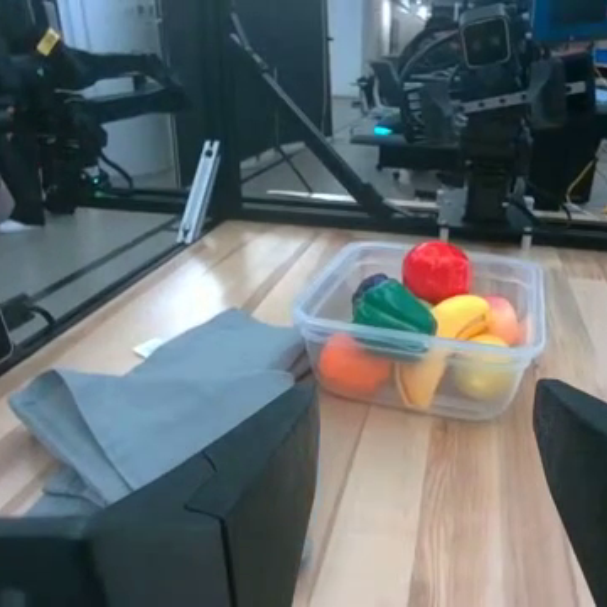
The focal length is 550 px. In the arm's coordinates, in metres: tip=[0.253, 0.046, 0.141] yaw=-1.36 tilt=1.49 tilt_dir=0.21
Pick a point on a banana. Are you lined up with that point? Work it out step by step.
Banana: at (462, 312)
Spot straight below the gripper: below the image
Gap right in the image ≈ 0.059 m
Gap up in the image ≈ 0.262 m
Image right, in the arm's axes = (cos(yaw), sin(yaw)) = (cos(-1.36), sin(-1.36)) = (0.209, -0.978)
Image up, in the arm's axes = (-sin(yaw), cos(yaw)) = (0.978, 0.209)
Move = gap right × image right + gap up × image up = 0.059 × (0.209, -0.978) + 0.262 × (0.978, 0.209) = (0.269, -0.003) m
New position = tip + move = (0.253, 0.046) + (0.269, -0.003) = (0.522, 0.043) m
Distance to move = √(0.269² + (-0.003)²) = 0.269 m
Lined up (within 0.02 m)? 0.269 ≥ 0.02, so no
